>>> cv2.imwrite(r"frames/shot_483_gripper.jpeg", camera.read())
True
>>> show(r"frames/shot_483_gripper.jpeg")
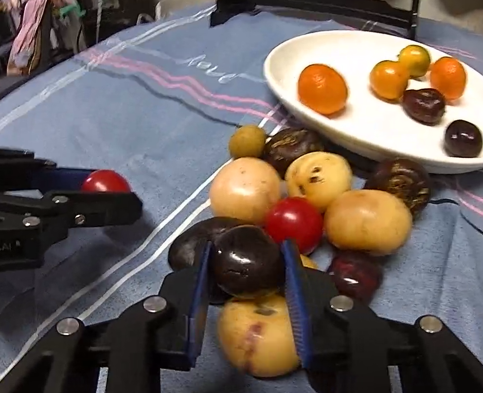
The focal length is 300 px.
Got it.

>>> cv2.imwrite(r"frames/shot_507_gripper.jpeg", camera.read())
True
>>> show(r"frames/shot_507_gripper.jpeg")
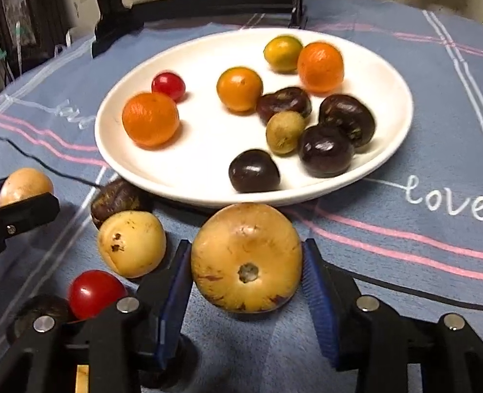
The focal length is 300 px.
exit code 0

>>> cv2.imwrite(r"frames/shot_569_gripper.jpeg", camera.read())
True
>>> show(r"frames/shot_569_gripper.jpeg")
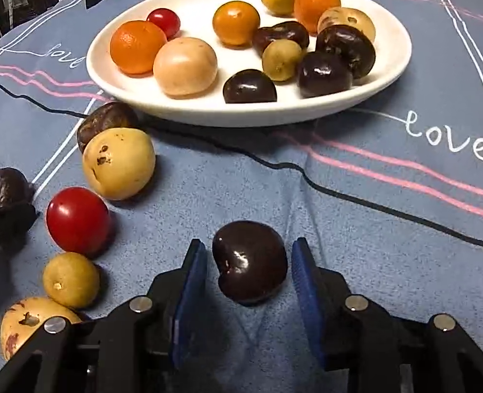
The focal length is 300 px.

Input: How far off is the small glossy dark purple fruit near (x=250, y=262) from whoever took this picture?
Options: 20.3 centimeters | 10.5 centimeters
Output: 10.5 centimeters
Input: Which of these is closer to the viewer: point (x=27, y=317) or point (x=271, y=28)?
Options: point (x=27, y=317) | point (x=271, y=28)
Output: point (x=27, y=317)
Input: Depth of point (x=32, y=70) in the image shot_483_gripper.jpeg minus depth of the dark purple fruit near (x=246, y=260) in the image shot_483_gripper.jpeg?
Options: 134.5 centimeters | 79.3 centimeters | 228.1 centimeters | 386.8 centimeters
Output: 134.5 centimeters
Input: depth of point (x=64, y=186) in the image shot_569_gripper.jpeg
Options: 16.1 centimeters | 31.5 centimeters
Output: 16.1 centimeters
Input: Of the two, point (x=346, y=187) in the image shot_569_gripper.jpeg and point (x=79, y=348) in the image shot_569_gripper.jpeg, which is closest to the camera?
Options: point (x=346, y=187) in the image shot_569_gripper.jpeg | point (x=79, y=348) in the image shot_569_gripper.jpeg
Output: point (x=79, y=348) in the image shot_569_gripper.jpeg
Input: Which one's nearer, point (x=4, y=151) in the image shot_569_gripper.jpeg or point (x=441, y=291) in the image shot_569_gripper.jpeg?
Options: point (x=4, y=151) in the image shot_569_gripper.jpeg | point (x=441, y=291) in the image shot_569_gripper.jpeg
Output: point (x=441, y=291) in the image shot_569_gripper.jpeg
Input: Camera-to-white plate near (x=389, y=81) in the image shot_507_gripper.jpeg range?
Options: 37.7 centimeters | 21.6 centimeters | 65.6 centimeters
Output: 21.6 centimeters
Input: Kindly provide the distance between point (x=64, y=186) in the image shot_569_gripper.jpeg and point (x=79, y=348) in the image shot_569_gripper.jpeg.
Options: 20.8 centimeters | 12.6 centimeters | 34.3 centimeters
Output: 12.6 centimeters
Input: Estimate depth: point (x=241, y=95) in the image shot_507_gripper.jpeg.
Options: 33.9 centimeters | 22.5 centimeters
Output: 22.5 centimeters
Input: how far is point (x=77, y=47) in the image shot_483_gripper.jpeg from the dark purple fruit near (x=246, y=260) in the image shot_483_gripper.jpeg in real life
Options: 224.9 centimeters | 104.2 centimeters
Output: 224.9 centimeters
